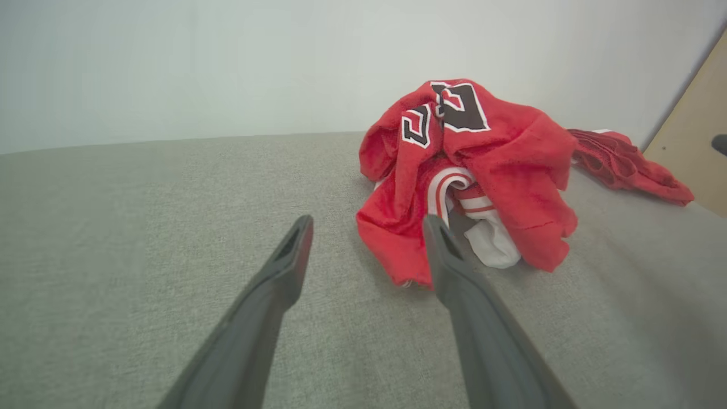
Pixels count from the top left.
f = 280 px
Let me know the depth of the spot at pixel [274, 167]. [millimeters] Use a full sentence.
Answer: The spot at pixel [274, 167] lies at roughly 313 mm from the camera.
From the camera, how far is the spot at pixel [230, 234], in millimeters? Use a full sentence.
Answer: The spot at pixel [230, 234] sits 223 mm from the camera.
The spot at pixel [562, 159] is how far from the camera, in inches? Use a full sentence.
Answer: In camera coordinates, the spot at pixel [562, 159] has a depth of 7.7 in.
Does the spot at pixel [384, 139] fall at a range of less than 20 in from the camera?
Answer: Yes
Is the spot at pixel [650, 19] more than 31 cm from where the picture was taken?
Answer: Yes
